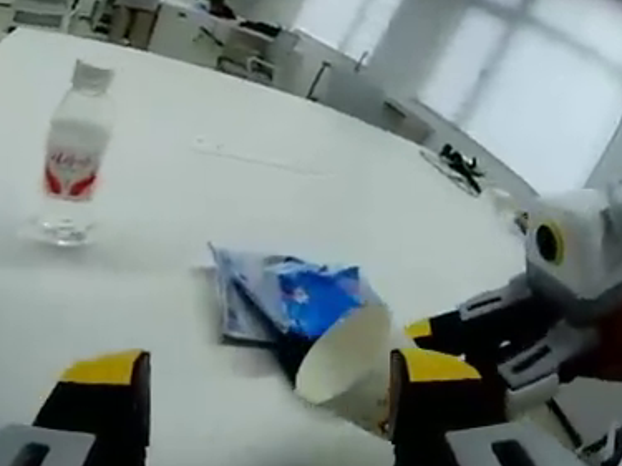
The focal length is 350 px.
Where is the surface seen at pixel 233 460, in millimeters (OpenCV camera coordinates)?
(-54, 177, 227)

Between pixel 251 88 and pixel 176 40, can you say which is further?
pixel 176 40

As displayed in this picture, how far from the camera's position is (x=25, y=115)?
390 mm

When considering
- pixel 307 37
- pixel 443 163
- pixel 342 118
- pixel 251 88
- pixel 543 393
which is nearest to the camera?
pixel 543 393

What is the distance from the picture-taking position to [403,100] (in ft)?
9.677

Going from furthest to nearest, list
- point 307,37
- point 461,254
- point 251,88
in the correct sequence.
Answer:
point 307,37 > point 251,88 > point 461,254

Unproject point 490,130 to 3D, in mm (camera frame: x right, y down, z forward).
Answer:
(1401, -749, 2393)

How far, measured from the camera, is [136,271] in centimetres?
31.9

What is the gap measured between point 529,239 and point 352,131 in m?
1.087

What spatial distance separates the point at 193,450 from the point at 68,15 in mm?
2694

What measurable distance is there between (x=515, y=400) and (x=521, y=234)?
5.208 feet

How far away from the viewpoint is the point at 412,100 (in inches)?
114.03

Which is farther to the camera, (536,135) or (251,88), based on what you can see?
(536,135)

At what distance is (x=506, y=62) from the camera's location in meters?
2.235

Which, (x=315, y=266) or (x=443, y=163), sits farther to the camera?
(x=443, y=163)

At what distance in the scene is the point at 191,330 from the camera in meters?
0.303

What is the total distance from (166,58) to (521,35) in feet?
8.664

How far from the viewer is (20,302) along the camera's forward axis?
0.217 m

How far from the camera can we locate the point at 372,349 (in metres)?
0.176

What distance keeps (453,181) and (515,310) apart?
1.413 m

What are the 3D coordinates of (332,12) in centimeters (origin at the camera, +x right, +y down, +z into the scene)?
(31.8, -256.5, 357.0)

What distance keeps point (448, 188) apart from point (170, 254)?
1216mm

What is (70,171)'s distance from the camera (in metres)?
0.234
